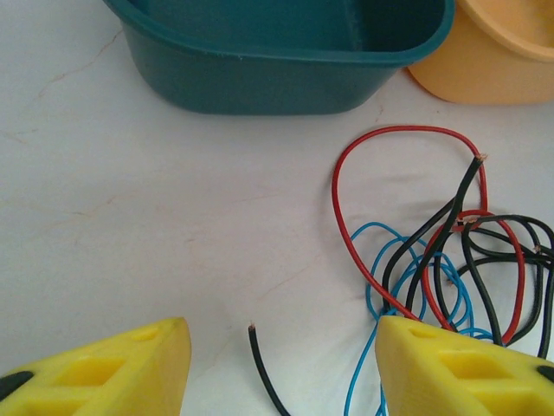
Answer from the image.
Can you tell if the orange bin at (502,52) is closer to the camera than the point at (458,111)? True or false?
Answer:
True
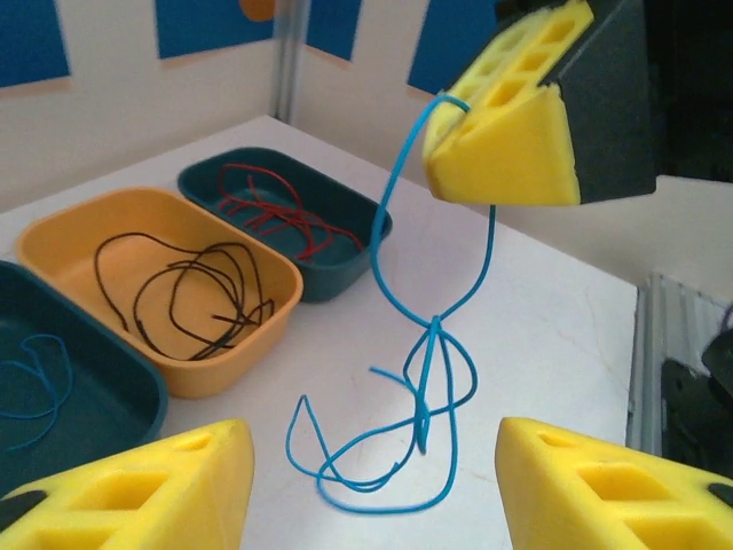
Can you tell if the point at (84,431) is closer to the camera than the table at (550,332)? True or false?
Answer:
True
